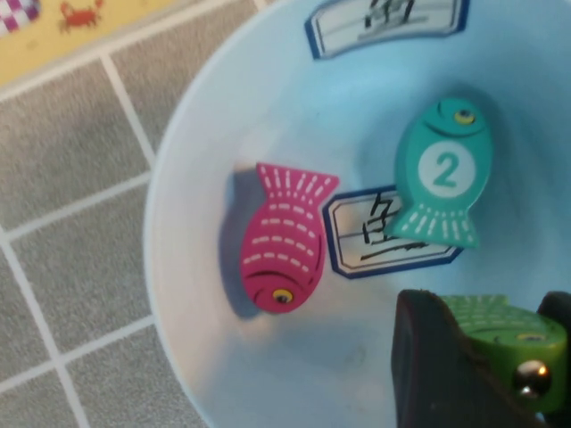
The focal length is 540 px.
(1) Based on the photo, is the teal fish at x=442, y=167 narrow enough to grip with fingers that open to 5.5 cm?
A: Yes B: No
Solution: A
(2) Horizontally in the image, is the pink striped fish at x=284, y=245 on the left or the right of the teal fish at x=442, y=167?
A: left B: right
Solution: A
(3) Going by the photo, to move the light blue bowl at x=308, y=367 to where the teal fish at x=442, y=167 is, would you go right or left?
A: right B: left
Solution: A
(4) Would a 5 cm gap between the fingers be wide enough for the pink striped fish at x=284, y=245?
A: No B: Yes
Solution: B
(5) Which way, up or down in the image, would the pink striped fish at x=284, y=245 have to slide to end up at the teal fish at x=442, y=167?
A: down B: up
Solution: B
